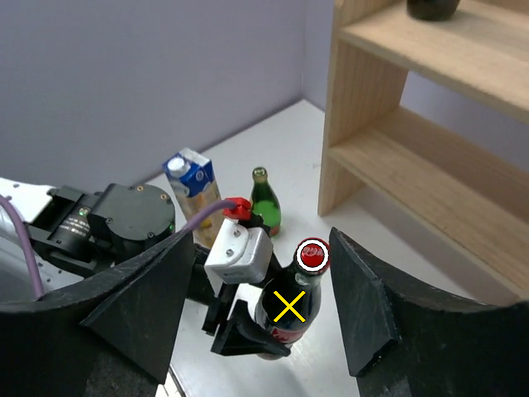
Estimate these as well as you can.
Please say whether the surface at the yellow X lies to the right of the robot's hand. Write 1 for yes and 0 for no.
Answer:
1
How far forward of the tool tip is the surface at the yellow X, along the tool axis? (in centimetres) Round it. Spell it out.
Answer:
Three centimetres.
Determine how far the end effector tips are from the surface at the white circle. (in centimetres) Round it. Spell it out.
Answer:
Nine centimetres.
